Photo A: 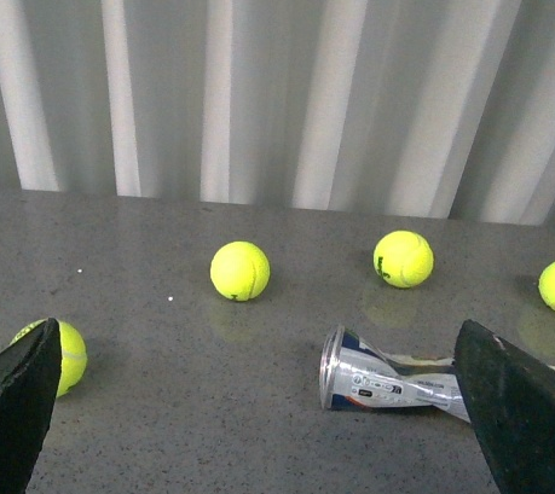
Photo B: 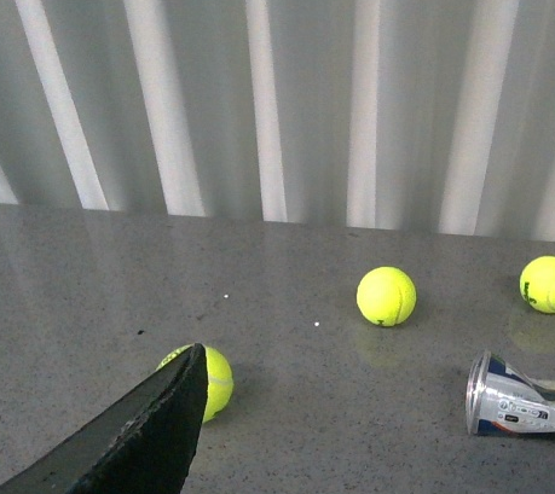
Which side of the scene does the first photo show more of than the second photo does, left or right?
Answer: right
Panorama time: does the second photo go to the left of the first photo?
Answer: yes
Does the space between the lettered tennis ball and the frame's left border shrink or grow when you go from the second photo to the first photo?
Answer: shrink
